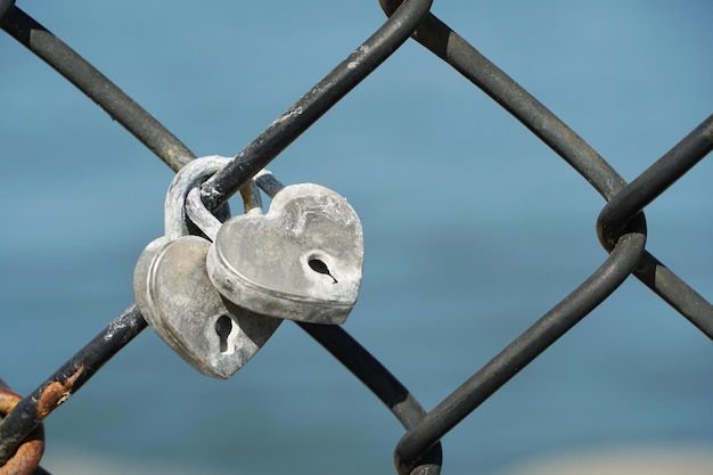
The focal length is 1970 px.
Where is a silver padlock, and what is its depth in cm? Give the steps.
Position in the image: (193, 291)
Edges: (172, 181), (220, 377)
Apparent size = sqrt((220 - 172)**2 + (377 - 181)**2) = 202 px
Real size ~ 3.6 cm
Distance from the camera = focal length * real size / apparent size = 1970 * 3.6 / 202 = 35.1 cm
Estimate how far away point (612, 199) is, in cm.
36.6
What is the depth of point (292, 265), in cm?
34.9
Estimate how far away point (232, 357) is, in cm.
35.3
